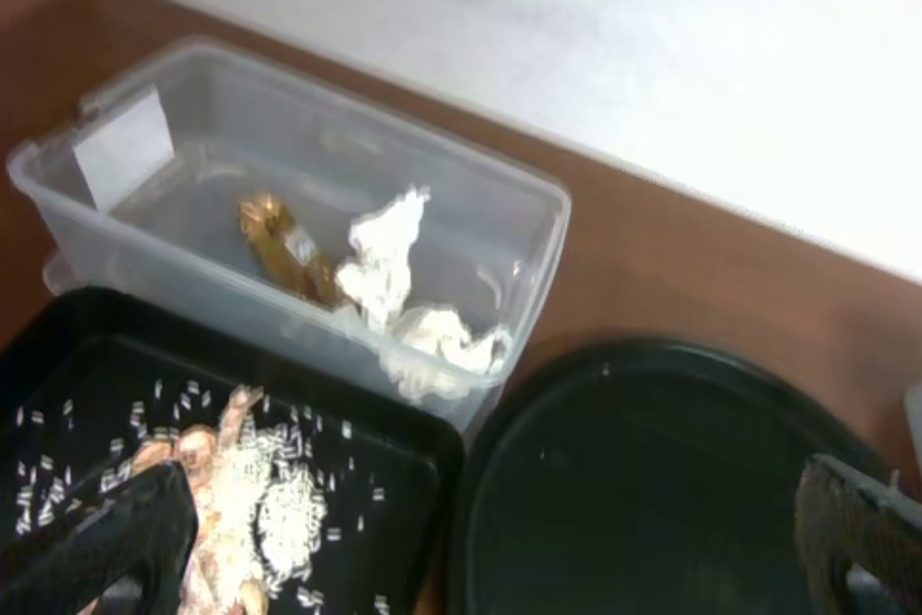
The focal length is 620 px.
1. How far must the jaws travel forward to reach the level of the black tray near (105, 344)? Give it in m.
~0.269 m
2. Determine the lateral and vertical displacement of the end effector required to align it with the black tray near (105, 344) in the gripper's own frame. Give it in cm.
25.7 cm left, 14.7 cm down
